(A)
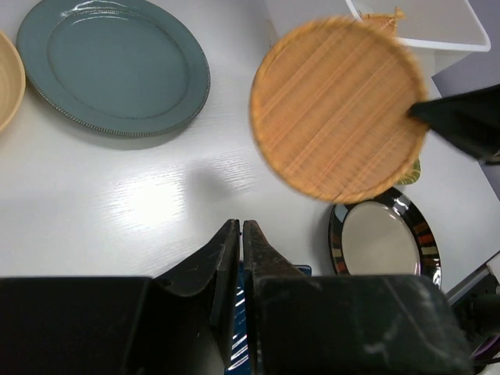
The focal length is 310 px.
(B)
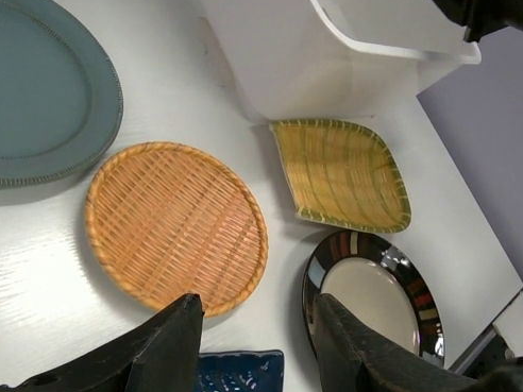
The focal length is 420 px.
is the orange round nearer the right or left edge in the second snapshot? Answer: left
